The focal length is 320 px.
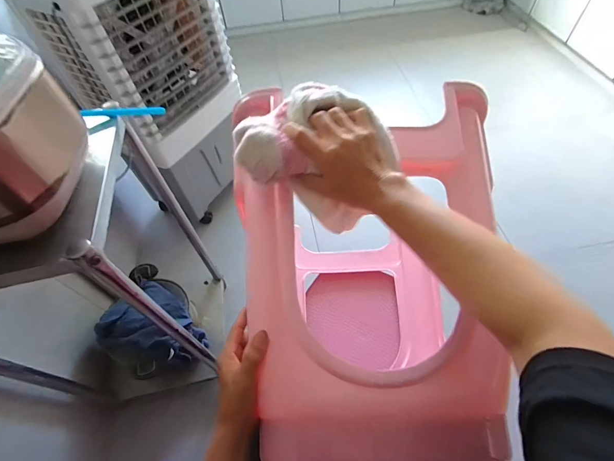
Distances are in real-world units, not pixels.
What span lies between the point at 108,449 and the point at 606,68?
325.7cm

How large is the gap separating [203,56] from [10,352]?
110.2cm

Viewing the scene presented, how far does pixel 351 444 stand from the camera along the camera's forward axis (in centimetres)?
36.6

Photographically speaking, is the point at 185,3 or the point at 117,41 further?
the point at 185,3

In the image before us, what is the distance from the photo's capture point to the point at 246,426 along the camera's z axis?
362 mm

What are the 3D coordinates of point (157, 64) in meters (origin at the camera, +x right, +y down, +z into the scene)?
(-0.486, -0.541, 1.101)

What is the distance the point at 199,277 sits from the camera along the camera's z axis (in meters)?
1.298

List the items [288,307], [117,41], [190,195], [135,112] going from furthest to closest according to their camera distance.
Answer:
[190,195]
[117,41]
[135,112]
[288,307]

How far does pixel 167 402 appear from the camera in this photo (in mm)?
1233

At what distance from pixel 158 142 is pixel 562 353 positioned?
1253 millimetres

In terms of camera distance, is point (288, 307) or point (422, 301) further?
point (422, 301)

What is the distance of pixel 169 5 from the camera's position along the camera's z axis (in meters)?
1.062

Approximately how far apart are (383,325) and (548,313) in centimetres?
46.0

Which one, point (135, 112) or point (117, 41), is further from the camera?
point (117, 41)

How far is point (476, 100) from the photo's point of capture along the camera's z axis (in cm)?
48.5

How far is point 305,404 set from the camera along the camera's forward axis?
378mm

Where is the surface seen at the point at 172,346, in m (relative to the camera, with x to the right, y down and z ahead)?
(-0.397, 0.347, 0.952)

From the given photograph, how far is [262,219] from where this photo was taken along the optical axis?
0.421 metres

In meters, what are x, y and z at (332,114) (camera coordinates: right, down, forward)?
(0.032, -0.140, 0.397)

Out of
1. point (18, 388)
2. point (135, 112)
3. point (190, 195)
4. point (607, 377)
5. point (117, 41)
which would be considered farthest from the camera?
point (190, 195)

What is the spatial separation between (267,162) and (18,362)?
941 millimetres

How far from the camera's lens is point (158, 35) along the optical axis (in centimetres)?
106.8

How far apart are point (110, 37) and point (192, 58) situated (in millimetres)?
304
